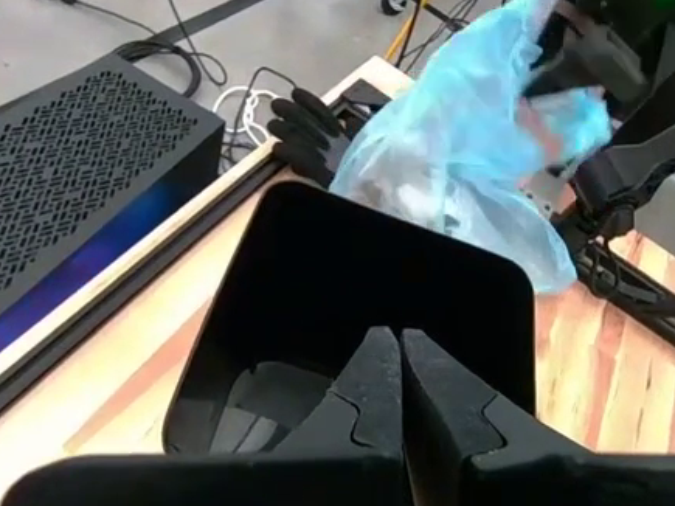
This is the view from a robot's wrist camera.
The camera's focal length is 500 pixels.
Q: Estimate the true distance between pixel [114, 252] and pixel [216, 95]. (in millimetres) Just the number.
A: 1110
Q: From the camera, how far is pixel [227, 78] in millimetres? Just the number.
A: 1797
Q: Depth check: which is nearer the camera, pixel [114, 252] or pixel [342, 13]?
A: pixel [114, 252]
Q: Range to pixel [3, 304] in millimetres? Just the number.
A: 614
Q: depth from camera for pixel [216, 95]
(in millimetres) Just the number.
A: 1731
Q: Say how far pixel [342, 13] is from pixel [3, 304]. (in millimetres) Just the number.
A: 2034
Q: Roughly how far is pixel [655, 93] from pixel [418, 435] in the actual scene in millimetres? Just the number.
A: 1018
